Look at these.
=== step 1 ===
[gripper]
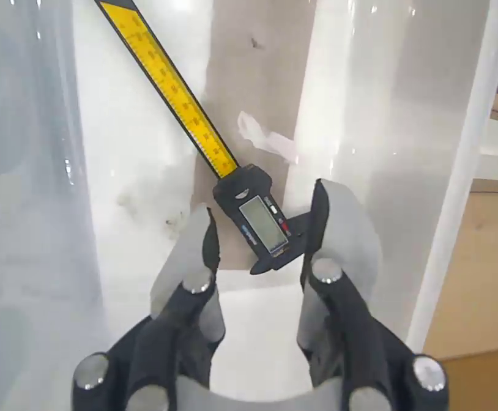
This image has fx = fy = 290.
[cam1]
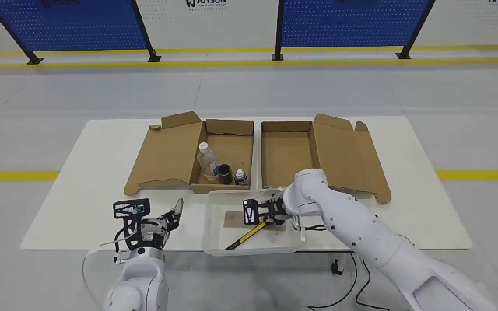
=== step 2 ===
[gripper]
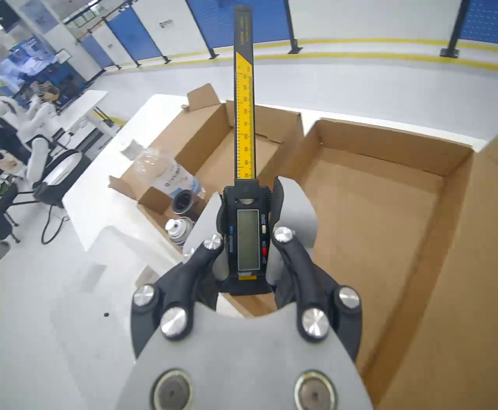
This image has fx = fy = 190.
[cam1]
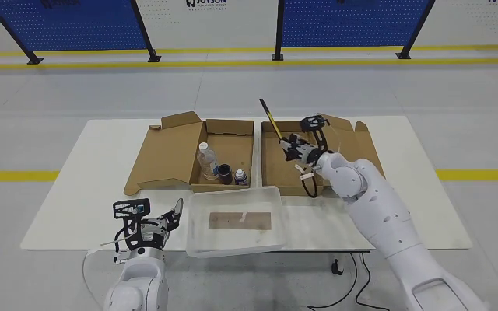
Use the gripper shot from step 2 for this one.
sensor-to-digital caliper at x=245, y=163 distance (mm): 122
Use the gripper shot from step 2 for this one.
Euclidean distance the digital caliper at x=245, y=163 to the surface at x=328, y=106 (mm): 1787
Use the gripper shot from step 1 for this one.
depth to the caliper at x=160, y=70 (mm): 157
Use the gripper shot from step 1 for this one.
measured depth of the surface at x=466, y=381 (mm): 273
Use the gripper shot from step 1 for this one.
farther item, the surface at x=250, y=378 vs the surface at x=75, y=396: surface at x=250, y=378
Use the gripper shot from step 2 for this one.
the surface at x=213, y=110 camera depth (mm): 463
